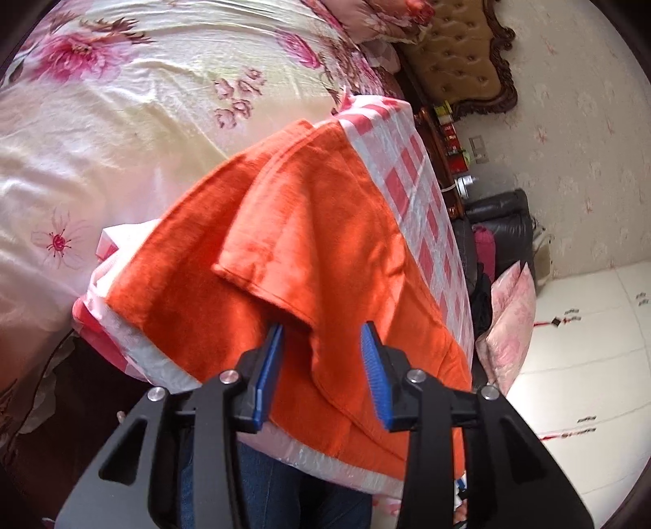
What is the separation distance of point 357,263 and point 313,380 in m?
0.090

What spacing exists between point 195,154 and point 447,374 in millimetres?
462

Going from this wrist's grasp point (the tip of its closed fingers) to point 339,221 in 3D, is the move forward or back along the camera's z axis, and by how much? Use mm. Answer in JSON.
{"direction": "forward", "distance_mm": 48}

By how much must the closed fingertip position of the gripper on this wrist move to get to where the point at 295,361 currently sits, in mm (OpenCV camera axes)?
(-16, 17, 2)

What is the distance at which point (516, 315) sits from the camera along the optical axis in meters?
0.930

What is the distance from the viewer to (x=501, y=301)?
1028 millimetres

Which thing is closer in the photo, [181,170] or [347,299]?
[347,299]

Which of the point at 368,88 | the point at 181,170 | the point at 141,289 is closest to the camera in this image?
the point at 141,289

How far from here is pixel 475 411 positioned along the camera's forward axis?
60 millimetres

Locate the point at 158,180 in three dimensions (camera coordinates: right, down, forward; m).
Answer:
(-0.165, -0.087, 0.199)

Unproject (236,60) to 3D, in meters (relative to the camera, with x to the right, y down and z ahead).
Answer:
(-0.135, -0.318, 0.268)

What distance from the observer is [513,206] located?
1108 millimetres

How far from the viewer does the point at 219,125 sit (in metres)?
0.253

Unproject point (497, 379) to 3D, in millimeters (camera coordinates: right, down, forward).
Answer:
(925, 596, 1012)

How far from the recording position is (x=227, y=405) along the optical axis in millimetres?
62

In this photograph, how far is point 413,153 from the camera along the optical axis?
0.407 meters

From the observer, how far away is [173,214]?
9.4 cm

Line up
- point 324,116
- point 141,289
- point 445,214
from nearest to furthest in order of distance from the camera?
1. point 141,289
2. point 324,116
3. point 445,214

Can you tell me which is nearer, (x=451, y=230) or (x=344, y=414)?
(x=344, y=414)

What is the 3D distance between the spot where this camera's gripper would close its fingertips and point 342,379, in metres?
0.049

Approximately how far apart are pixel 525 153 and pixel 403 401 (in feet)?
5.635

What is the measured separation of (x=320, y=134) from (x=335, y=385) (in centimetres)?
18.3

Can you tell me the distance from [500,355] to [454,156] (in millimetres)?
1028

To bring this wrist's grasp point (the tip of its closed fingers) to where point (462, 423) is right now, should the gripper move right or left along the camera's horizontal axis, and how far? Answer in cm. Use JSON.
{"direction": "right", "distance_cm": 4.5}

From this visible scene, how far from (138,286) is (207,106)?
27.1cm

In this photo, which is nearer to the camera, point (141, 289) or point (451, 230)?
point (141, 289)

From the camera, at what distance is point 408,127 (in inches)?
16.76
